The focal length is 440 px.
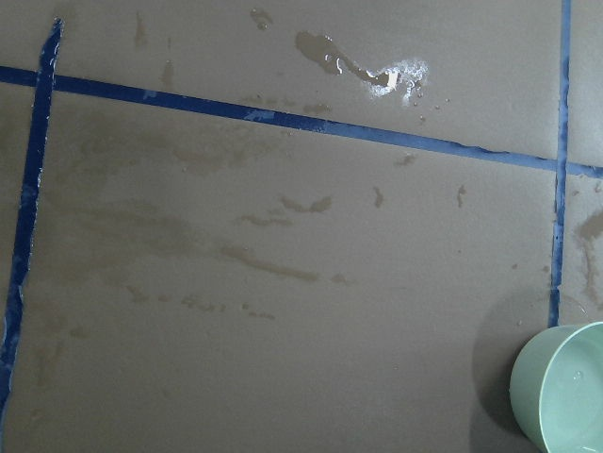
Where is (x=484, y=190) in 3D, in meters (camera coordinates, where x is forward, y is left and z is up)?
(0.353, -0.147, 0.031)

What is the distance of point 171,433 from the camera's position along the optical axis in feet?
0.939

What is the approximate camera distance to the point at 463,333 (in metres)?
0.343

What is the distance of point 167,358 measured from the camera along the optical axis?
0.287 meters

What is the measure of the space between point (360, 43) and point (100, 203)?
0.716 ft

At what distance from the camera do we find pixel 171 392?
28.7 centimetres

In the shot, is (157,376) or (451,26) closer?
(157,376)

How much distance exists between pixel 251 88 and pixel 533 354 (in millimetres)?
290

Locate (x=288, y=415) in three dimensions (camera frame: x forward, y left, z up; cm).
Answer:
(30.6, 0.9, -13.0)

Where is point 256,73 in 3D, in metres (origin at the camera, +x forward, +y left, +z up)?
(0.310, 0.032, 0.110)

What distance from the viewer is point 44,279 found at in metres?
0.271

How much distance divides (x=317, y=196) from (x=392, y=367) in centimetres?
13.9

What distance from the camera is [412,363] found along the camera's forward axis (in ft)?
1.086

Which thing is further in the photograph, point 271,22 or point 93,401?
point 271,22

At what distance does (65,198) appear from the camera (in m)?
0.276

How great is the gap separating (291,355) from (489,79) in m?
0.269

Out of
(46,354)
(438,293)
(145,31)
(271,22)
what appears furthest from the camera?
(438,293)

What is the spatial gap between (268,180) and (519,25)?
25.5 centimetres

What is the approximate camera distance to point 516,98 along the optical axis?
364mm

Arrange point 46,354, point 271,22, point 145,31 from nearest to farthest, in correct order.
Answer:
point 46,354, point 145,31, point 271,22

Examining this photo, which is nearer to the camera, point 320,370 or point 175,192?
point 175,192

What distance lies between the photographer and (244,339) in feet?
0.985

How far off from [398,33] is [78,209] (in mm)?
264
